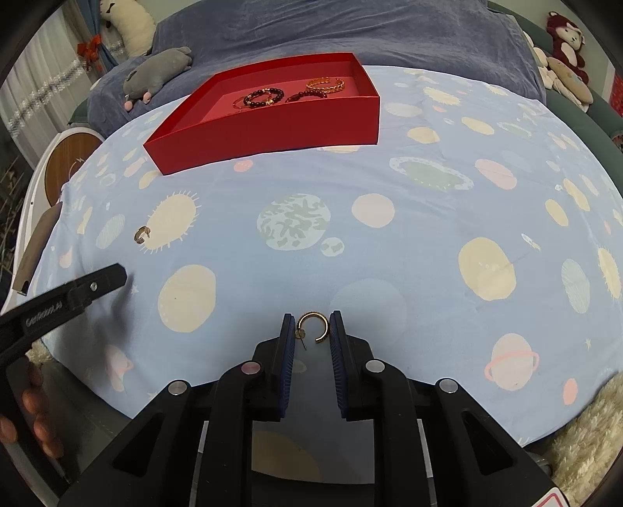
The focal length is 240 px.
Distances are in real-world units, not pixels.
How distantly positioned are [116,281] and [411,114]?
342 mm

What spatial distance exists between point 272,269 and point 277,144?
129mm

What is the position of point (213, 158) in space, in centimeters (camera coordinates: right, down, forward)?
(-10.2, -10.7, 21.8)

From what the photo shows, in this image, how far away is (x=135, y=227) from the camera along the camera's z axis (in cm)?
19.4

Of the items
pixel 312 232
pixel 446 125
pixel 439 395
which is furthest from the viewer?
pixel 446 125

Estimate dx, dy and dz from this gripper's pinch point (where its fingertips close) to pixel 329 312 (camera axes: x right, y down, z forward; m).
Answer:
(0.008, -0.010, 0.001)

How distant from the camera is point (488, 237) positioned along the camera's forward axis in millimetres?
139

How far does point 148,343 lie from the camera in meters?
0.13

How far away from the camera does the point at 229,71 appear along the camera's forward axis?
304 mm

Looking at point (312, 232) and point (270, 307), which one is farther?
point (312, 232)

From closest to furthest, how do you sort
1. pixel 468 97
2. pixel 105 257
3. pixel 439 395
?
pixel 439 395, pixel 105 257, pixel 468 97

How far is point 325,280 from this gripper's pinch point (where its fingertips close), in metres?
0.03

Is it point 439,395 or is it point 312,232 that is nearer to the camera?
point 439,395

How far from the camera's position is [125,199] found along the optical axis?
22.5 cm

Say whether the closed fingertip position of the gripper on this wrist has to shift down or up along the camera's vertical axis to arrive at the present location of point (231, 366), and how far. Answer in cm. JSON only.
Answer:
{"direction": "down", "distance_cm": 2.1}

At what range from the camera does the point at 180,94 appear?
2.390 feet

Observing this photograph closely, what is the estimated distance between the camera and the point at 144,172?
9.77 inches

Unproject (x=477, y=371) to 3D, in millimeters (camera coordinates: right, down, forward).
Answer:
(90, 59, 99)

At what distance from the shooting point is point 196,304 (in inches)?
5.60

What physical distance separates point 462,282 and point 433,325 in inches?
1.37

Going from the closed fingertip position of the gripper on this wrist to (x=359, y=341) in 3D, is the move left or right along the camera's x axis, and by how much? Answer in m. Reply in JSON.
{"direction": "right", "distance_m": 0.018}

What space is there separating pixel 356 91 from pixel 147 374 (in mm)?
396

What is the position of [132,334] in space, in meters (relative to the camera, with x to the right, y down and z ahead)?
(-0.132, 0.053, 0.136)

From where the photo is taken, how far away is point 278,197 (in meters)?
0.18

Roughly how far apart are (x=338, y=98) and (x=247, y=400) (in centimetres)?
20.6

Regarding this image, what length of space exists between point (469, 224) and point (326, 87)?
0.889 feet

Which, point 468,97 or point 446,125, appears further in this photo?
point 468,97
